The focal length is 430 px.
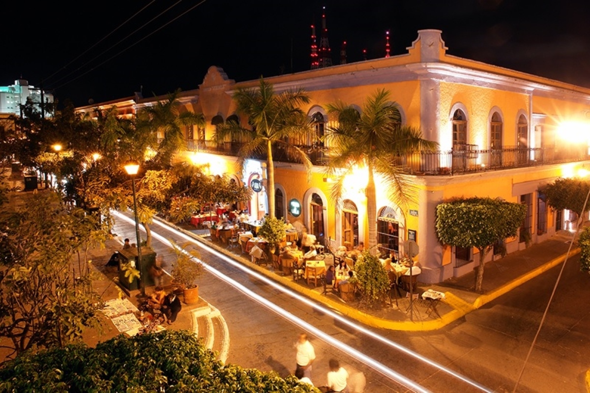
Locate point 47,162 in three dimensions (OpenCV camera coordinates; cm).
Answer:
(-1476, -204, 2572)

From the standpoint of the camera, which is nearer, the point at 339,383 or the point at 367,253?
the point at 339,383

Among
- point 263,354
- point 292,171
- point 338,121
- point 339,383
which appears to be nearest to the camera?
point 339,383

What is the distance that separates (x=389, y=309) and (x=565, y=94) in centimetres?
1955

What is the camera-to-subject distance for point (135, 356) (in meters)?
4.75

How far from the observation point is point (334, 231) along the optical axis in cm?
2009

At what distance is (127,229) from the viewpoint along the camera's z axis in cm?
2591

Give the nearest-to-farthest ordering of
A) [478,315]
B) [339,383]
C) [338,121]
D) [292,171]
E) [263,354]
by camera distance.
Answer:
1. [339,383]
2. [263,354]
3. [478,315]
4. [338,121]
5. [292,171]

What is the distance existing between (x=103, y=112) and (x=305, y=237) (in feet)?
112

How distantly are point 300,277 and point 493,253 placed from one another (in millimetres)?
8682

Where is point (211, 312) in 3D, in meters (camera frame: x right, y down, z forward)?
(-2.66, 3.71, 13.76)

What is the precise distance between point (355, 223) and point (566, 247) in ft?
34.9

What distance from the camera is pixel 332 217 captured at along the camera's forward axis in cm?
2022

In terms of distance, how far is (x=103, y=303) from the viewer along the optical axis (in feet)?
23.5

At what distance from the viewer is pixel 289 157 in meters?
22.2

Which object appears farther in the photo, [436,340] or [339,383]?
[436,340]

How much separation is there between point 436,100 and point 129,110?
3483 centimetres

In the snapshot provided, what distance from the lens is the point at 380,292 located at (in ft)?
44.6

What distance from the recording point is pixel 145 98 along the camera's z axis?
4156 centimetres

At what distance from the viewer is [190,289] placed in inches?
559

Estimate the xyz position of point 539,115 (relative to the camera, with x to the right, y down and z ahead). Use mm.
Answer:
(13231, -4410, 23375)

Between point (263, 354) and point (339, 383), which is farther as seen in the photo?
point (263, 354)

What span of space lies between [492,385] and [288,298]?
7.24 meters
